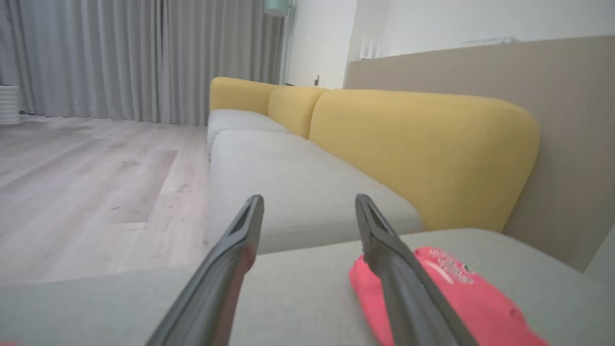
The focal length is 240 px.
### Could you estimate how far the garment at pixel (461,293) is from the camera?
24.6 cm

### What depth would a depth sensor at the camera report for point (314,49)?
222.5 cm

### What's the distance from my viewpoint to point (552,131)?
67.0 cm

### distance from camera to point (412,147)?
77.4 cm

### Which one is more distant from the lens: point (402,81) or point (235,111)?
Point (235,111)

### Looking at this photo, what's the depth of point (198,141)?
235.3 cm

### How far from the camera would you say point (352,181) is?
74.9 cm

